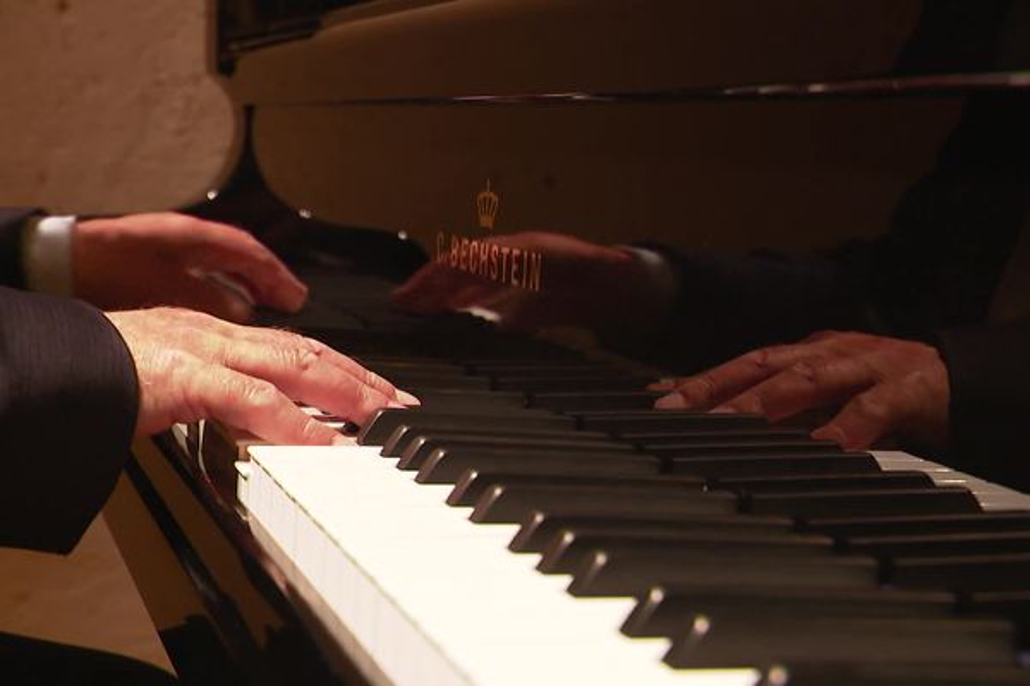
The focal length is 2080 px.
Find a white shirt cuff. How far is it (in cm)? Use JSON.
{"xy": [48, 254], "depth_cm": 128.8}
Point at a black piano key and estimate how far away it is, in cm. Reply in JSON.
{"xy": [840, 640], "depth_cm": 57.2}
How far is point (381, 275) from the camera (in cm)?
105.9
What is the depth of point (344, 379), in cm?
81.2
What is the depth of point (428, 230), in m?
0.99
